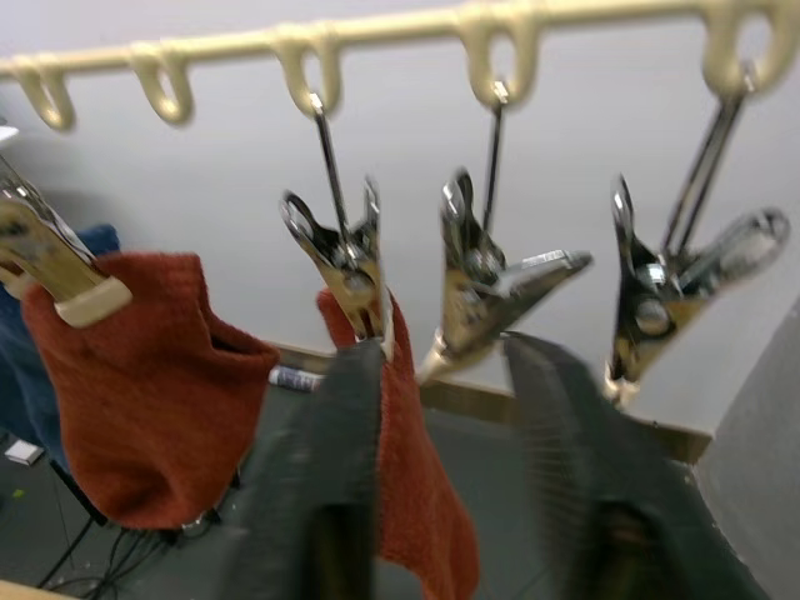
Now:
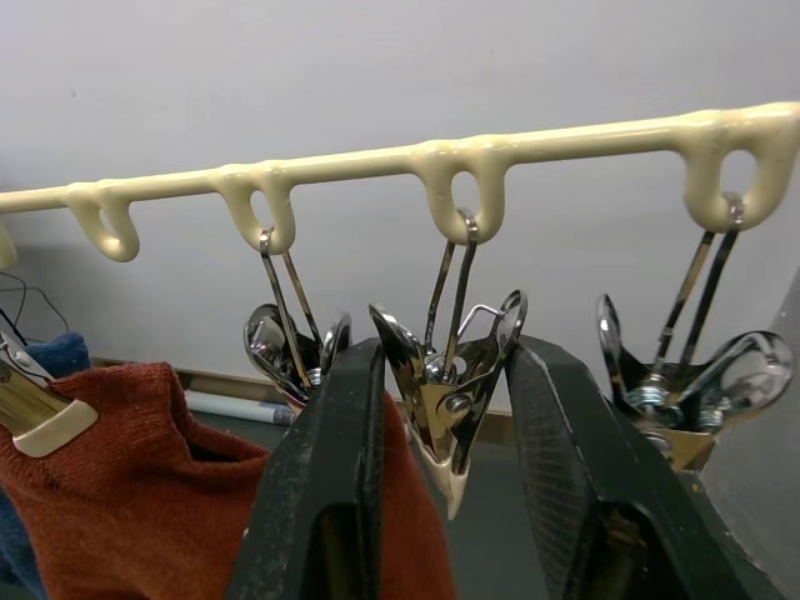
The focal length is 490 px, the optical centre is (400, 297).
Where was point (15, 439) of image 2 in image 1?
[57, 305]
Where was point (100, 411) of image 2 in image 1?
[134, 291]
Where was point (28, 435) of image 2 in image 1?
[68, 304]
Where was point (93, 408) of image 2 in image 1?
[128, 287]
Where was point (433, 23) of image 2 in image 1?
out of view
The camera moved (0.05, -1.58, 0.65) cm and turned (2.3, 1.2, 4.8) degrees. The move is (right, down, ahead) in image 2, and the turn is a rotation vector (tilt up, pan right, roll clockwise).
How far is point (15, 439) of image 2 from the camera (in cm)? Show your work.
In image 1: (57, 305)
Lens distortion: small
Corrected for the turn = (57, 305) rotated by (-2.3, -1.2, -4.8) degrees = (43, 355)
Parallax in y = 355 - 439 = -84 px
Pixels from centre = 355 - 297 = 58 px
Depth = (focal length * move down - pixels from centre * move ahead) / parallax = (490 * (-1.58) - 58 * 0.65) / (-84) = (-774.2 - 37.7) / (-84) = -811.9 / (-84) = 9.7 cm
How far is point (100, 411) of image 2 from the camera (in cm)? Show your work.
In image 1: (134, 291)
Lens distortion: small
Corrected for the turn = (134, 291) rotated by (-2.3, -1.2, -4.8) degrees = (121, 334)
Parallax in y = 334 - 411 = -77 px
Pixels from centre = 334 - 297 = 37 px
Depth = (focal length * move down - pixels from centre * move ahead) / parallax = (490 * (-1.58) - 37 * 0.65) / (-77) = (-774.2 - 24.05) / (-77) = -798.25 / (-77) = 10.4 cm
